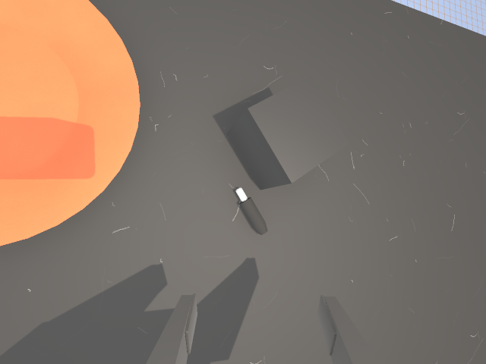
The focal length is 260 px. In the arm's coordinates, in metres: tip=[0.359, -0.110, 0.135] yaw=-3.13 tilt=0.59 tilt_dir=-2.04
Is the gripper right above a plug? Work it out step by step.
Plug: at (252, 212)
Spot straight below the gripper: (226, 275)
Error right in the image ~ 0.017 m
Error up in the image ~ 0.049 m
Image right, in the arm's axes = (cos(yaw), sin(yaw)) = (cos(-3.13), sin(-3.13)) = (-1.000, -0.012)
Image up, in the arm's axes = (-sin(yaw), cos(yaw)) = (0.012, -1.000)
Move = error right * image right + error up * image up = 0.017 * (-1.000, -0.012) + 0.049 * (0.012, -1.000) = (-0.016, -0.049) m
New position = tip + move = (0.359, -0.110) + (-0.016, -0.049) = (0.343, -0.159) m
Distance to move = sqrt((-0.016)**2 + (-0.049)**2) = 0.052 m
Lined up (within 0.02 m)? 0.052 >= 0.02, so no
